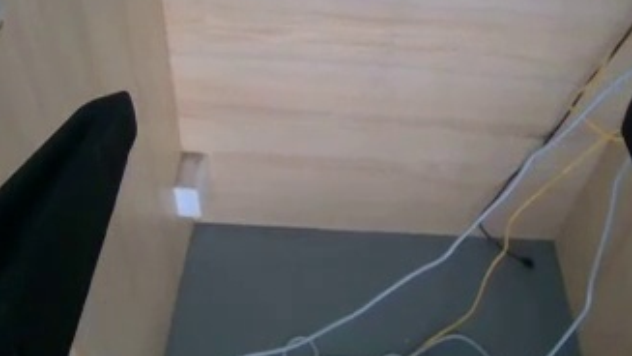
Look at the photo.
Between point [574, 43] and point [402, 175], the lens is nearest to point [574, 43].
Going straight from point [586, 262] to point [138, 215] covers 0.85 m.
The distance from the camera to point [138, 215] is 0.94 m.
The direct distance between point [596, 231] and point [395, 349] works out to 0.44 m.
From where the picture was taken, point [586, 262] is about 1.25 m away.
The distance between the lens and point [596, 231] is 1.21 m.
